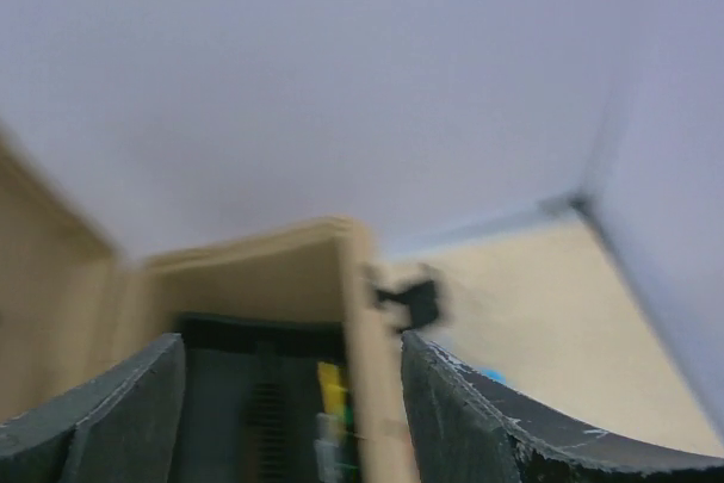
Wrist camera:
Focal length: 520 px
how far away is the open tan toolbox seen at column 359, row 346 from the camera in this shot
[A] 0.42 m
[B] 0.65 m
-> [A] 0.42 m
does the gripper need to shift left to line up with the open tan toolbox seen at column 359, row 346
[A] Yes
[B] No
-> [B] No
